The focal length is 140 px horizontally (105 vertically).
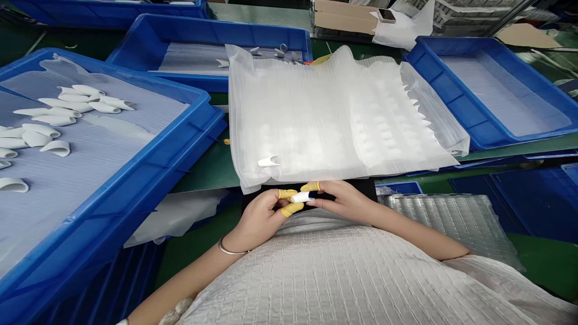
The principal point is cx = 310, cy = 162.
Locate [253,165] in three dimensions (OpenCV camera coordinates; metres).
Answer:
(-0.101, 0.007, 0.251)

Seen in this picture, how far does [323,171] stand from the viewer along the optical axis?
0.26 meters

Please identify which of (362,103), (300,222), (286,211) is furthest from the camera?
(362,103)

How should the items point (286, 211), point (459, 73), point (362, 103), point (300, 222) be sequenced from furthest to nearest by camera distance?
1. point (459, 73)
2. point (362, 103)
3. point (300, 222)
4. point (286, 211)

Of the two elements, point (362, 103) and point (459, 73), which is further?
point (459, 73)

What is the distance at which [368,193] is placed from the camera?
1.403 feet

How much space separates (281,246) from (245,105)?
0.33m

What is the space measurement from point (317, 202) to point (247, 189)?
147mm

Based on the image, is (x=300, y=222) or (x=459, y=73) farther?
(x=459, y=73)

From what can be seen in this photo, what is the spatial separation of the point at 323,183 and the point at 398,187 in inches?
39.88

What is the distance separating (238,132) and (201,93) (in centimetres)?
14.7

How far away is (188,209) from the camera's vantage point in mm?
691

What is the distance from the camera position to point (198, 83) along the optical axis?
41.9cm

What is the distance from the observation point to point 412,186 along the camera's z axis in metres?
0.96

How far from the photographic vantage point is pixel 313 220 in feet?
0.99

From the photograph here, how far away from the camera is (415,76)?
0.38 meters

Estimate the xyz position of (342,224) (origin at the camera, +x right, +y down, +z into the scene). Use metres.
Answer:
(0.063, 0.158, 0.270)

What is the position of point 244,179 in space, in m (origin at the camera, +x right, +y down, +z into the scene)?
(-0.113, 0.038, 0.242)

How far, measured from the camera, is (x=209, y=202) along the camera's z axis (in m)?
0.69

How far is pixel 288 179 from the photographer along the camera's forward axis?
24.2 cm

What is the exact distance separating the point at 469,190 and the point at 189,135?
6.717 feet

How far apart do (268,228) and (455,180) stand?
1800 millimetres
